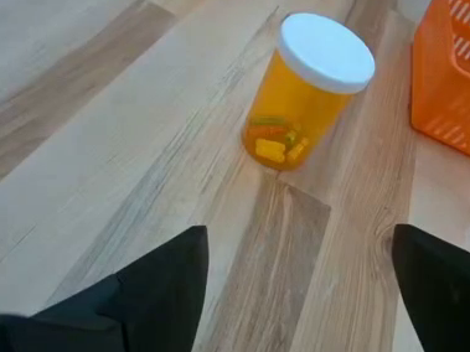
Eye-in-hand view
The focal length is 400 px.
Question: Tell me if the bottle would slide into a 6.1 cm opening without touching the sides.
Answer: Yes

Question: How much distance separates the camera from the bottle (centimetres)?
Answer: 17.0

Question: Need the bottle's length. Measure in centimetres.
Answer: 7.6

